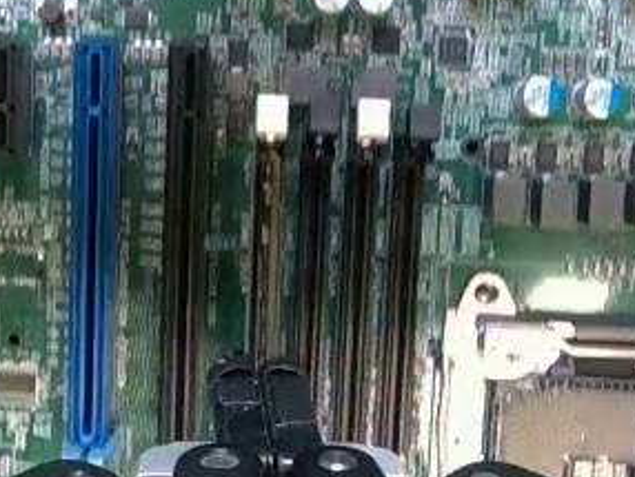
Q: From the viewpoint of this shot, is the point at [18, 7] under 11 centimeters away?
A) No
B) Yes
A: A
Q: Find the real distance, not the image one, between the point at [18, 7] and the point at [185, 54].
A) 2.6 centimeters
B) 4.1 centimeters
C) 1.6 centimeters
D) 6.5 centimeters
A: B
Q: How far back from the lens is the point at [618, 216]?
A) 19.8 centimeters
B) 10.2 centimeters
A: A
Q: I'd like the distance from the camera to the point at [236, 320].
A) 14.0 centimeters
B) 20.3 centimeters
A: B
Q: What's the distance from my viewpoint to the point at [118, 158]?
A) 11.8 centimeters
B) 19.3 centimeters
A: B
